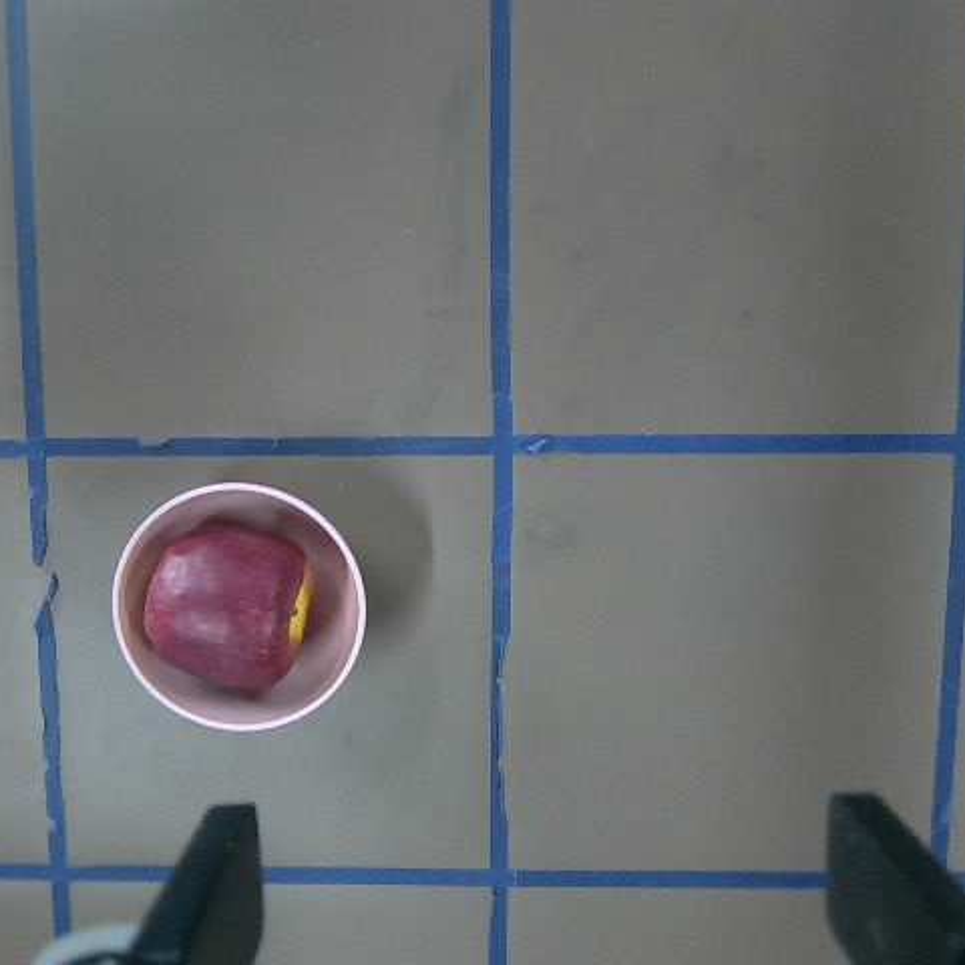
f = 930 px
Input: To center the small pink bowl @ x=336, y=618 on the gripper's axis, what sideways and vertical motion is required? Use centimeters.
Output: 8.2 centimeters to the left, then 4.3 centimeters down.
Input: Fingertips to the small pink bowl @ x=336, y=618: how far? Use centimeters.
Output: About 32.8 centimeters.
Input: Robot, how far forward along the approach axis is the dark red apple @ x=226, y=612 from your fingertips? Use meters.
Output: About 0.267 meters.
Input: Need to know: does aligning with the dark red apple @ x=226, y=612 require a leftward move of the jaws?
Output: Yes.
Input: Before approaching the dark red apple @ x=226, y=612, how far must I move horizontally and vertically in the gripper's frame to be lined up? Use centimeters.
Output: 12.6 centimeters to the left, then 2.9 centimeters down.
